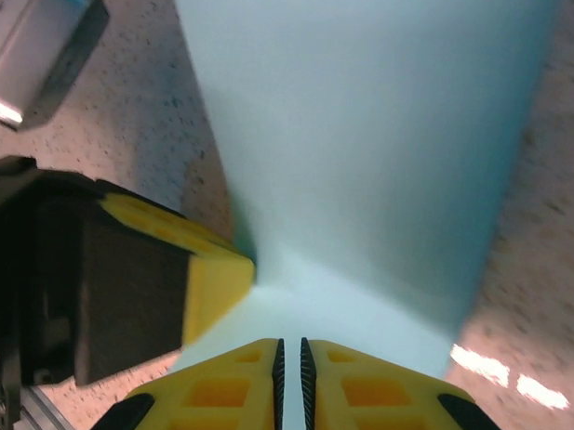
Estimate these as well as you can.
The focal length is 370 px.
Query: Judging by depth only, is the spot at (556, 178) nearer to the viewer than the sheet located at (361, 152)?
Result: Yes
